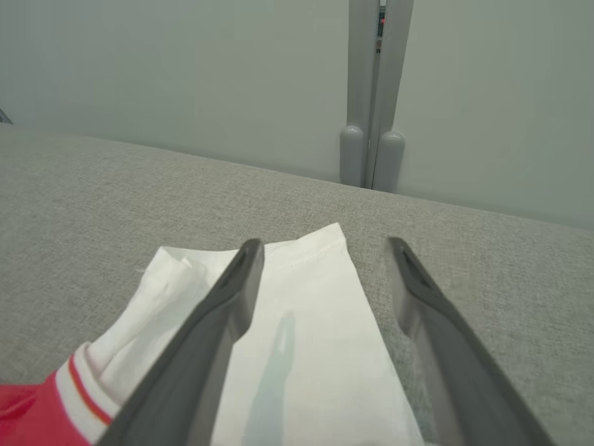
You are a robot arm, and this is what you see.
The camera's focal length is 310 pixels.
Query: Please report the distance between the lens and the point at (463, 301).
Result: about 15 cm
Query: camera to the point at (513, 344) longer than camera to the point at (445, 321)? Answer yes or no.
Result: yes
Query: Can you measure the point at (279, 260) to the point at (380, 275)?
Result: about 6 cm
